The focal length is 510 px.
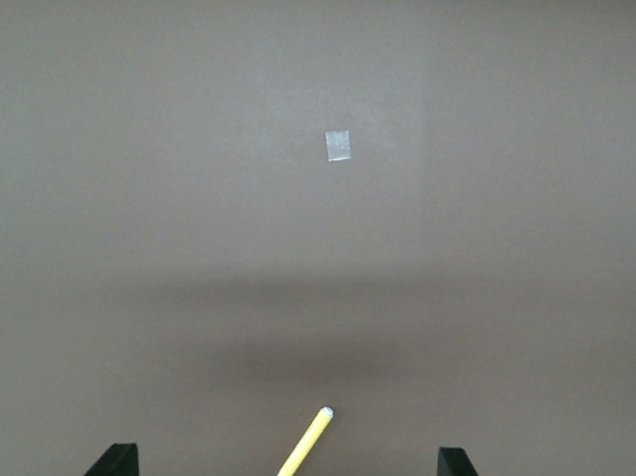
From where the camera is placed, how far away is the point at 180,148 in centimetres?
54.2

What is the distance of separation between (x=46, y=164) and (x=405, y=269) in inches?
15.81

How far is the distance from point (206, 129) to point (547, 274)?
1.323 feet

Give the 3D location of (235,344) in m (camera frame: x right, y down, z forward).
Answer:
(-0.092, 0.121, 0.563)

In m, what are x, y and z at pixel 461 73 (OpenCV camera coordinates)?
(0.150, -0.171, 0.536)

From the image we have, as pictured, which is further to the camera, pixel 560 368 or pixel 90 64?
pixel 560 368

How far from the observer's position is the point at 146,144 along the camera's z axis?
1.775 ft

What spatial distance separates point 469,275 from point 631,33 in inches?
11.88

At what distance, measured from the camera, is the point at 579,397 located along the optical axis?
572 mm

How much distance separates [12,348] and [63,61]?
31.9cm

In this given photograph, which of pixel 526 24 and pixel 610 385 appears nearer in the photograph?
pixel 526 24

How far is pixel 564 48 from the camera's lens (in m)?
0.534

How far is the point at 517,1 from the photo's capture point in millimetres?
529

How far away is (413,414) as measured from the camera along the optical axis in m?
0.572

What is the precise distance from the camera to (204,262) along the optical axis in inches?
21.80

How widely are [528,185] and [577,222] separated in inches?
2.75

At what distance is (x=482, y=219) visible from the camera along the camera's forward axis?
551 mm

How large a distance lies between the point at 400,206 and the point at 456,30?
189 millimetres

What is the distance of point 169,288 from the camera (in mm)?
556

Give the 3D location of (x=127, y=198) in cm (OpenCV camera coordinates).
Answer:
(-20.5, -4.1, 54.7)

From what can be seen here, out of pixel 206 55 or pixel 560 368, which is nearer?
pixel 206 55
